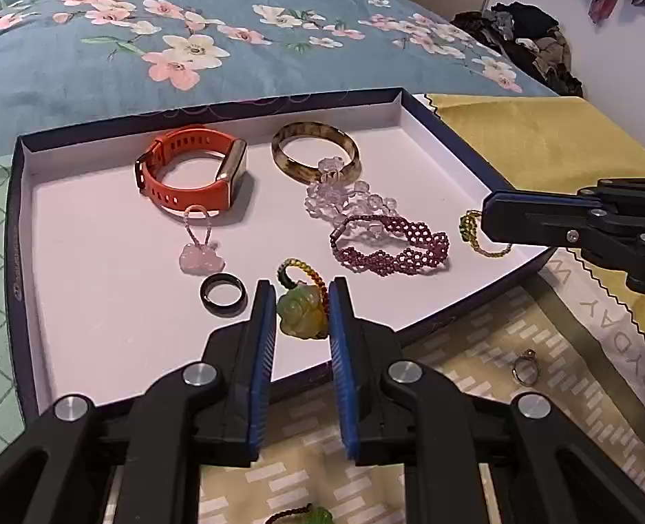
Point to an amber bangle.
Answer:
[314,151]

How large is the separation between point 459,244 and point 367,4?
2.941 ft

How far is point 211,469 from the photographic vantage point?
0.507ft

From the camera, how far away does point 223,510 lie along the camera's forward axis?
0.145 m

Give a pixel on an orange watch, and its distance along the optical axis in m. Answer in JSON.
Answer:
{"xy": [190, 175], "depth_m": 0.257}

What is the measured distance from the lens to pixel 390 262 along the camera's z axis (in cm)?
24.3

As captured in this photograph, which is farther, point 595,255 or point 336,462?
point 336,462

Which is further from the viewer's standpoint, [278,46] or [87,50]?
[278,46]

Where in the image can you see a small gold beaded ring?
(471, 231)

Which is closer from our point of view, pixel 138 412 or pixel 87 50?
pixel 138 412

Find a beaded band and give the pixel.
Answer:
[299,310]

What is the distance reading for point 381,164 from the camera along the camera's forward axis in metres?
0.308

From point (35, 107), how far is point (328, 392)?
407 millimetres

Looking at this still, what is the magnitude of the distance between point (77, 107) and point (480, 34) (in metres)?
1.679

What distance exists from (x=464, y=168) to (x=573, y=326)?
14.2 centimetres

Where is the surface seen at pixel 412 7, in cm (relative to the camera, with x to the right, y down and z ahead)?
(25.0, -65.7, 95.6)

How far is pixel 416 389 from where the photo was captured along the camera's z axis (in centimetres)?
8.1

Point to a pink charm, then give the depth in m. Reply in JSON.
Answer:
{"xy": [199, 254], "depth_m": 0.209}

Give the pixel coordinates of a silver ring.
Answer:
[524, 365]

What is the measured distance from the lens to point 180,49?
19.18 inches

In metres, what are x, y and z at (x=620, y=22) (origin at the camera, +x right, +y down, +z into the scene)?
(1.211, -0.862, 1.163)

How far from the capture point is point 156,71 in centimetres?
42.8

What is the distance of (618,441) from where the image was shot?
0.619ft
